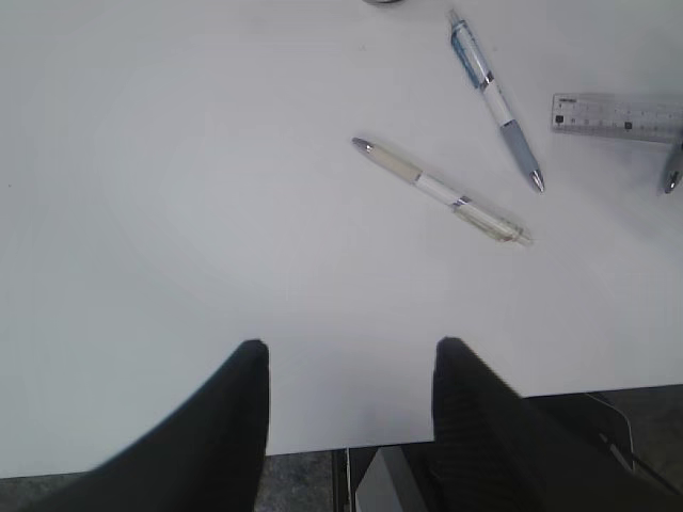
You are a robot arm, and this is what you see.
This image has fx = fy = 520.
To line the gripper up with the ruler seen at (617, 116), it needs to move 0.200 m right.
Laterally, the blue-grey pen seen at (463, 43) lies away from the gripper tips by 0.084 m right.
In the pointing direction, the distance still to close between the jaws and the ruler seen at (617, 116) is 0.299 m.
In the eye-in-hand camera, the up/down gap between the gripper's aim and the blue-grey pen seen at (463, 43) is 0.068 m up.
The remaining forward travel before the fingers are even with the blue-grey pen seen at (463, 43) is 0.307 m.
